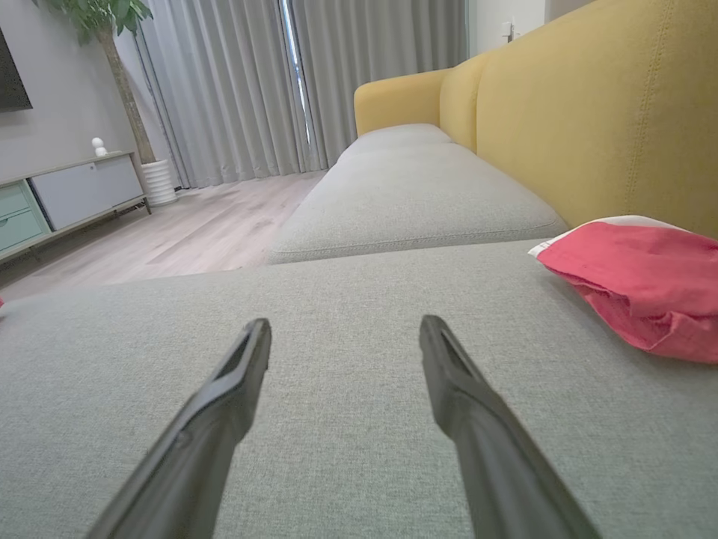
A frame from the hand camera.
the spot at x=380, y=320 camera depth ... 0.315 m
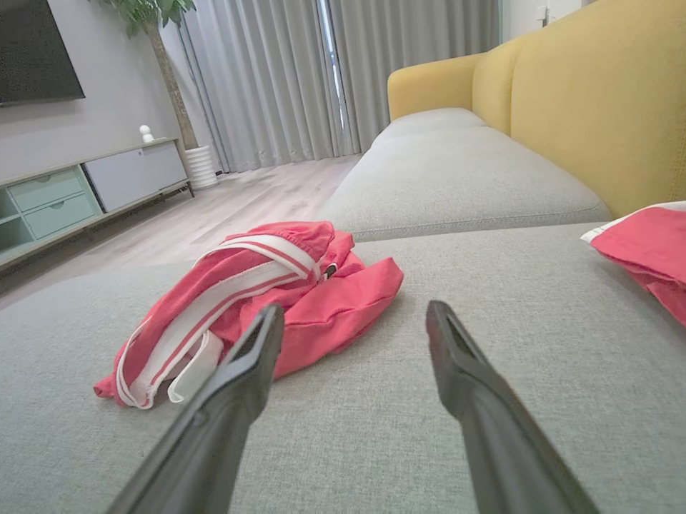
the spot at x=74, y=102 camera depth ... 2.500 m
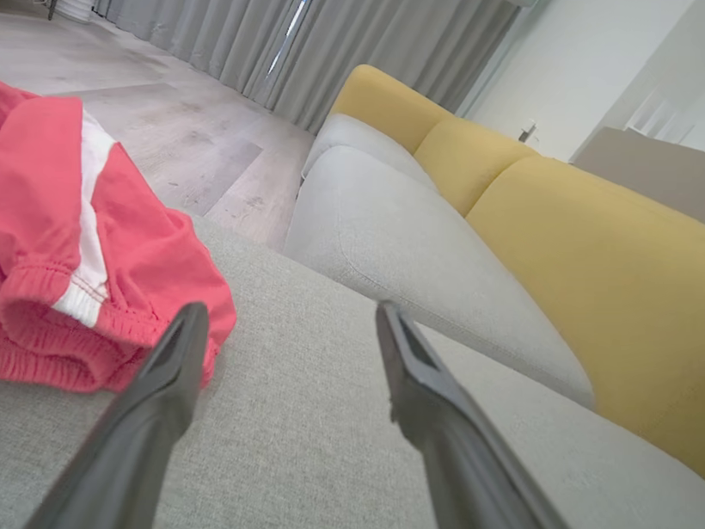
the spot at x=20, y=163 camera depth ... 0.174 m
